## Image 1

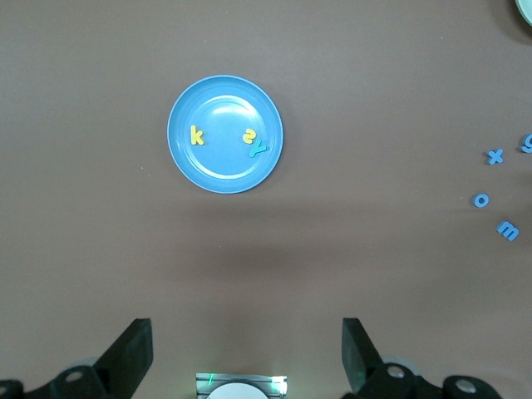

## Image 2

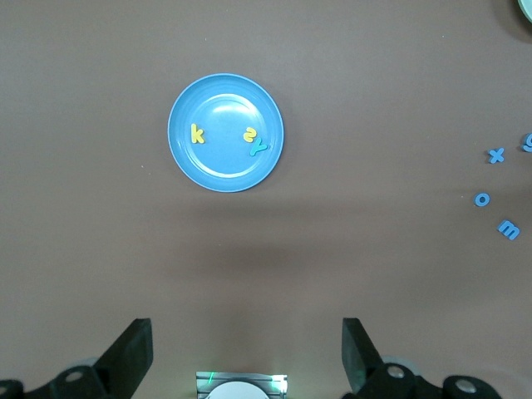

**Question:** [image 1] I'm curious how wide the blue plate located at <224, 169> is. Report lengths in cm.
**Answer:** Roughly 19.9 cm.

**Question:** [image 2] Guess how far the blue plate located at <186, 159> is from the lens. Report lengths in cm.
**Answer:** I'd say 56.8 cm.

